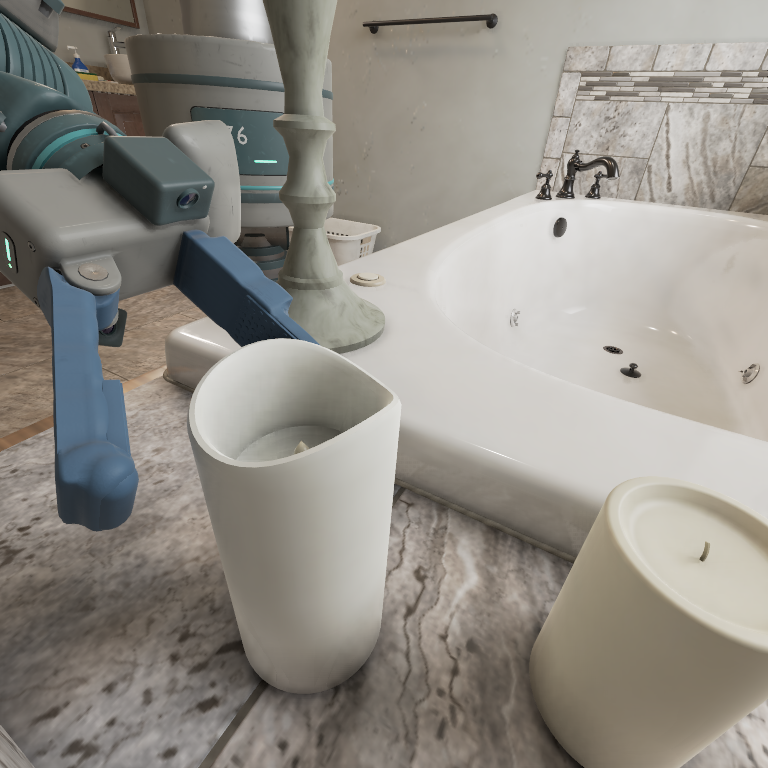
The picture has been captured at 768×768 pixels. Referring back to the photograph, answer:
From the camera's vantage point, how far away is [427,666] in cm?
20.6

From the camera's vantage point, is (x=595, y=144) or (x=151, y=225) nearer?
(x=151, y=225)

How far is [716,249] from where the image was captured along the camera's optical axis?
4.647 feet

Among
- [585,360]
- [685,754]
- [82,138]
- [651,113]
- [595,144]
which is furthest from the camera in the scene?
[595,144]

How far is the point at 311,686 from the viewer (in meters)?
0.189

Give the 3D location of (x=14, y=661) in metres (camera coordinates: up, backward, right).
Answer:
(-0.136, -0.199, -0.182)

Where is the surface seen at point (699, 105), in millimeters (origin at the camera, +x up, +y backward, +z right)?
(1032, -1497, 1169)

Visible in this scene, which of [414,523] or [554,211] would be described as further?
[554,211]

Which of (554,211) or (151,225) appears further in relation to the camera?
(554,211)

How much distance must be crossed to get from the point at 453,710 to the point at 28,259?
27.2cm

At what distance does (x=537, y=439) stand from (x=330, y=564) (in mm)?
195

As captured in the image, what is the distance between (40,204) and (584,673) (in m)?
0.284

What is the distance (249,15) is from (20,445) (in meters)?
0.688

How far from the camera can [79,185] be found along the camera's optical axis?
17.7 centimetres

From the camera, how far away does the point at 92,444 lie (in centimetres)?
12.5

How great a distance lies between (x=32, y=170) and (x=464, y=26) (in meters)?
2.199

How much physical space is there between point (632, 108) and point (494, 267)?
1.111 meters

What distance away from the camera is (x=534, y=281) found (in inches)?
60.16

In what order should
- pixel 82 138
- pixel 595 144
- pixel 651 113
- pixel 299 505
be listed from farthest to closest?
pixel 595 144 → pixel 651 113 → pixel 82 138 → pixel 299 505

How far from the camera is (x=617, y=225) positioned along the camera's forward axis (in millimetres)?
1558

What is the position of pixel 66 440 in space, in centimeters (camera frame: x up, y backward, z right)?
(-1.7, -12.4, -9.7)

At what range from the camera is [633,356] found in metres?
1.424

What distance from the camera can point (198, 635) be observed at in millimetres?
213
